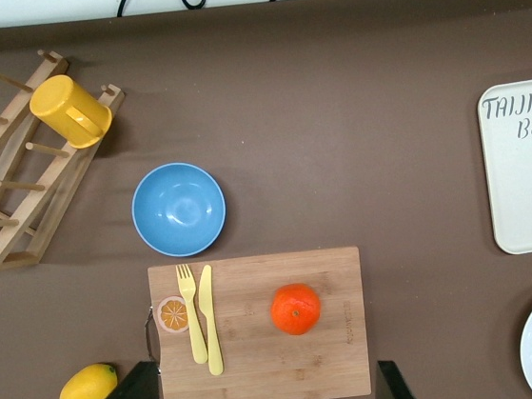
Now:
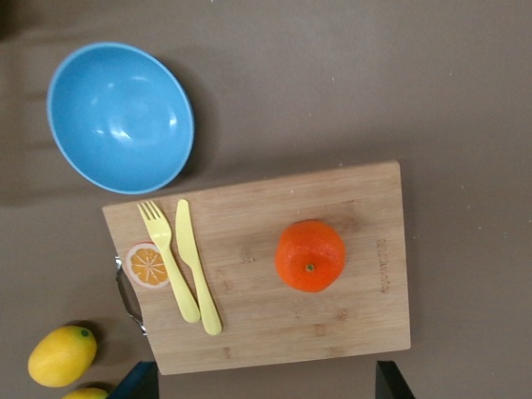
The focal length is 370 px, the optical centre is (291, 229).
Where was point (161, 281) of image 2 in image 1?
[181, 327]
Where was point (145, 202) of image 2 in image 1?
[181, 265]
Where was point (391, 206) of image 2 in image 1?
[353, 277]
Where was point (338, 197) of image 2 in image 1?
[316, 269]
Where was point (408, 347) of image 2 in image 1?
[369, 392]
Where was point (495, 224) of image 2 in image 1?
[426, 294]
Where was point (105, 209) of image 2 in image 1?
[150, 269]
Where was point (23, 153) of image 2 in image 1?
[98, 227]
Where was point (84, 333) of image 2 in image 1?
[111, 370]
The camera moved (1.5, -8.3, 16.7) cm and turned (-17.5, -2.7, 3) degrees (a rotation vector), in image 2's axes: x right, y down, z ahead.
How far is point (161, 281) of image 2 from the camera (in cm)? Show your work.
In image 1: (181, 327)
Lens distortion: small
With the camera's turn undone = (181, 327) rotated by (17.5, 2.7, -3) degrees = (205, 216)
Shift in y = 216 - 281 = -65 px
Pixels from centre = 216 - 229 = -13 px
Depth = (focal length · move down - pixels from centre · move ahead) / shift = (370 · (-8.3) - (-13) · 16.7) / (-65) = (-3071 - (-217.1)) / (-65) = -2853.9 / (-65) = 43.9 cm
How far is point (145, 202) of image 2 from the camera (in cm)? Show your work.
In image 1: (181, 265)
Lens distortion: small
With the camera's turn undone = (181, 265) rotated by (17.5, 2.7, -3) degrees = (197, 156)
Shift in x = 197 - 145 = 52 px
Pixels from centre = 197 - 291 = -94 px
Depth = (focal length · move right - pixels from centre · move ahead) / shift = (370 · 1.5 - (-94) · 16.7) / 52 = (555 - (-1569.8)) / 52 = 2124.8 / 52 = 40.9 cm
